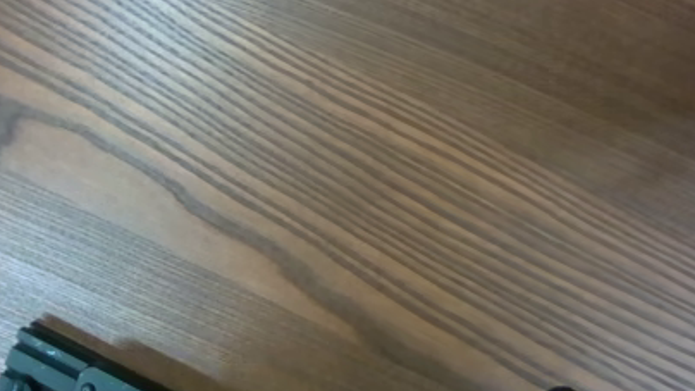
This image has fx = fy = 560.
The z-distance from the camera to the surface at (x=7, y=24) is 33.8 centimetres.
The z-distance from the camera to the surface at (x=332, y=247) is 34.9 centimetres.
The surface at (x=52, y=329) sits 34.3 centimetres from the camera.
From the look of it, the surface at (x=301, y=388) is 35.0 centimetres from the camera.
The distance separating the surface at (x=332, y=247) and the surface at (x=485, y=2) is roughly 17.3 centimetres.
The z-distance from the camera to the surface at (x=200, y=384) is 34.8 centimetres.
